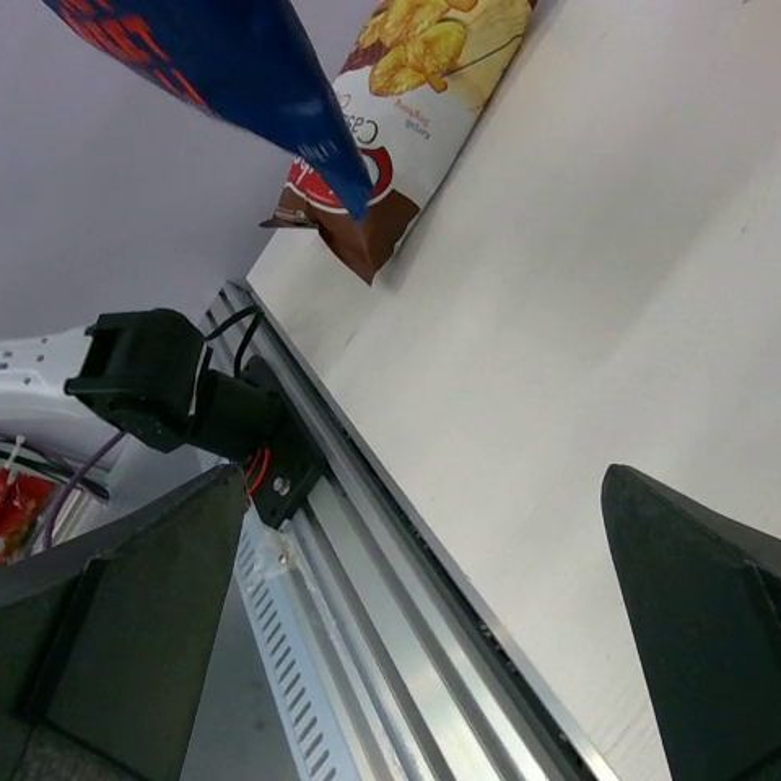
Query: How much farther forward along the gripper's pointing direction is the bag near (238, 57) than the fingertips?
Result: About 9.9 centimetres
Query: Would the gripper have to move left or right to meet the bag near (238, 57)?
Result: Left
